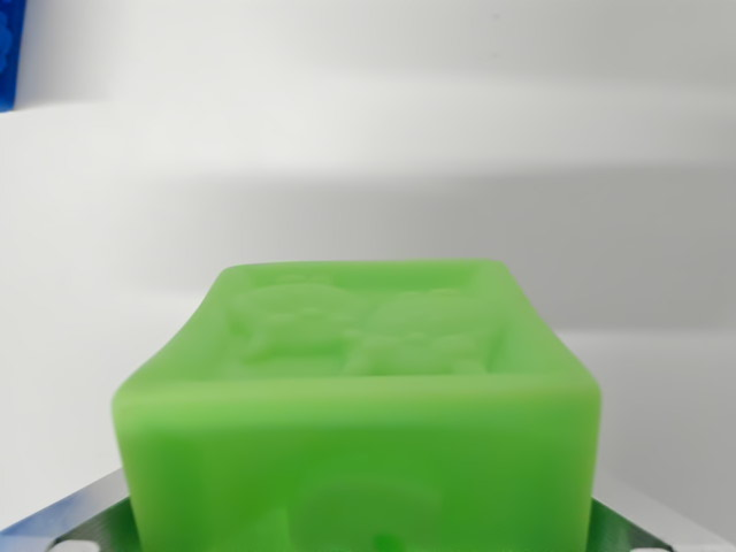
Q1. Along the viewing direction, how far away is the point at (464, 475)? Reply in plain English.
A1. From the lens, the point at (464, 475) is about 7.8 centimeters away.

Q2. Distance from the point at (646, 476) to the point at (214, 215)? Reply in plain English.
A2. The straight-line distance between the point at (214, 215) and the point at (646, 476) is 18.6 centimeters.

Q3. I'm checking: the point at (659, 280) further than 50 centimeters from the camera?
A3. no

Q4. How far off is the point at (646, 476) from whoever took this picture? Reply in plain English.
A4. The point at (646, 476) sits 22.3 centimeters from the camera.

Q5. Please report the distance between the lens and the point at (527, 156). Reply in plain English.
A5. Looking through the camera, the point at (527, 156) is about 19.0 centimeters away.

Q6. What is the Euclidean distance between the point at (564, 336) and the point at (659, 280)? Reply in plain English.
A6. The estimated distance from the point at (659, 280) to the point at (564, 336) is 3.7 centimeters.

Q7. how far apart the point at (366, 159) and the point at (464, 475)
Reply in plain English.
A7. The point at (366, 159) and the point at (464, 475) are 13.1 centimeters apart.

